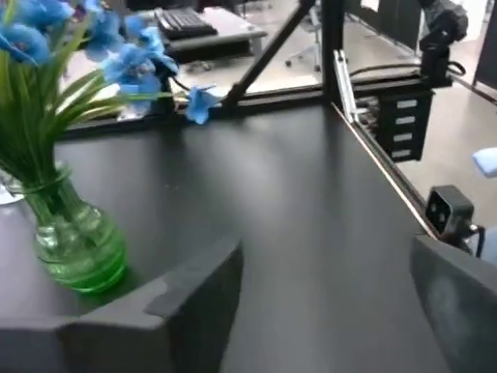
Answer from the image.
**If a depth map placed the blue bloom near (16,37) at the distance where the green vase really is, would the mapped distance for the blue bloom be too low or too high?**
Too high

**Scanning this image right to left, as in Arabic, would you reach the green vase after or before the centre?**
After

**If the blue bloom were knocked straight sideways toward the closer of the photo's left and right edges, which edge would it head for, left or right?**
Left

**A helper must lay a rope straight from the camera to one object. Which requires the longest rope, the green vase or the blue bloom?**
The green vase

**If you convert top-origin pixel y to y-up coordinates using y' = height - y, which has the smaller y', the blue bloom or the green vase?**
The green vase

